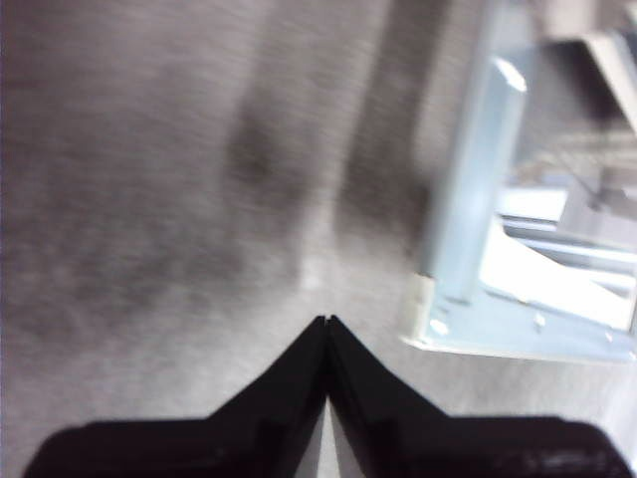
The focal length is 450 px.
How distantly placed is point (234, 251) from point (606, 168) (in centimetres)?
33.5

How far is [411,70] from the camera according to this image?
0.578ft

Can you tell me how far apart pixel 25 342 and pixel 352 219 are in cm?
10.6

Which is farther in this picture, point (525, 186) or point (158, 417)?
point (525, 186)

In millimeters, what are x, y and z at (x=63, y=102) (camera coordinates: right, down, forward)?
(-57, -30, 98)

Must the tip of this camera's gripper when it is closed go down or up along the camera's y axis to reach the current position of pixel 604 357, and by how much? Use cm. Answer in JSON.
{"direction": "down", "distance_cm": 3.6}

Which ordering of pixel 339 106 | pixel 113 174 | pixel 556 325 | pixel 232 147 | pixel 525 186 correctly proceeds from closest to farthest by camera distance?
1. pixel 113 174
2. pixel 232 147
3. pixel 339 106
4. pixel 556 325
5. pixel 525 186

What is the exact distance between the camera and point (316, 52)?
143mm

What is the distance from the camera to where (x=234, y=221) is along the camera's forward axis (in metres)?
0.13

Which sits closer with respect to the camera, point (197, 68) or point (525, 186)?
point (197, 68)

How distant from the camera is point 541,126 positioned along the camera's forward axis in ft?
0.87

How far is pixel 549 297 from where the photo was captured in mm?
195

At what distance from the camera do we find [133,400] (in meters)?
0.12

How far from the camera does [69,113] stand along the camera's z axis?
99 millimetres

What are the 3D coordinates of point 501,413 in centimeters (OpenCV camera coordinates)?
(11.6, 11.5, 30.1)

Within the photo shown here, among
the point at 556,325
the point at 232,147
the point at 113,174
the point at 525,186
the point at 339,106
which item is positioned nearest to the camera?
the point at 113,174

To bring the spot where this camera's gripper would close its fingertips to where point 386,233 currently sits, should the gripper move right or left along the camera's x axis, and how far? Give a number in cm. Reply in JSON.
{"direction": "right", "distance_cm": 2.4}

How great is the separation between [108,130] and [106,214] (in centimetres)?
2.0

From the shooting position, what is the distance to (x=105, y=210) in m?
0.11

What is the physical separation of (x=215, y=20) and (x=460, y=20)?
0.12 metres

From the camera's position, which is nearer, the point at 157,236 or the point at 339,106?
the point at 157,236

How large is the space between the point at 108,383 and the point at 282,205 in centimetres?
6.9

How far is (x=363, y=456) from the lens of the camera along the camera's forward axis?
2.96 inches

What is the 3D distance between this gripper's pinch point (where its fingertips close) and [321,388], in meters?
0.01

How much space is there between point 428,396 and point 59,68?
0.21 meters

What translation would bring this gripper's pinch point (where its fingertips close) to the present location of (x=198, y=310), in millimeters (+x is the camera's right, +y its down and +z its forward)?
(-38, -9, 7)

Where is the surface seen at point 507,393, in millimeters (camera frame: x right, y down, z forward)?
(120, 102, 301)
